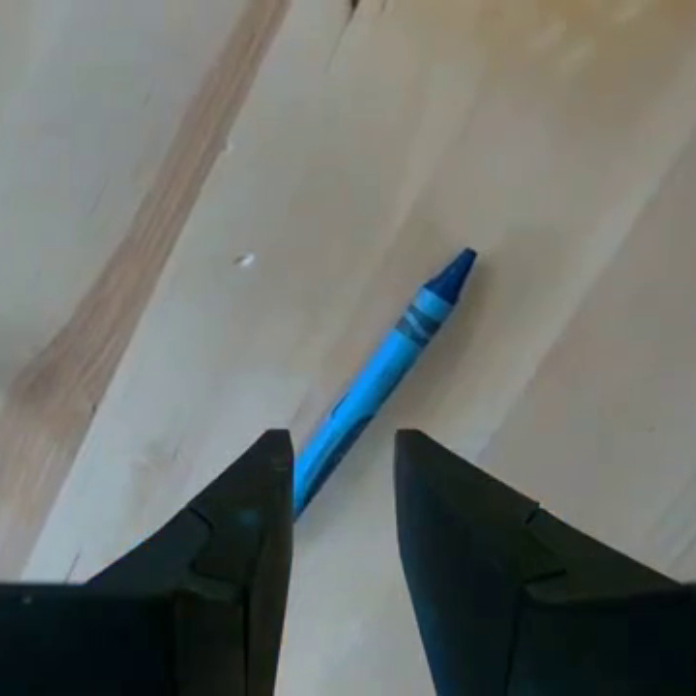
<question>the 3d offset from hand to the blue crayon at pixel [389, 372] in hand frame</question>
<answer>Right: 12 mm / up: 2 mm / forward: 39 mm.</answer>
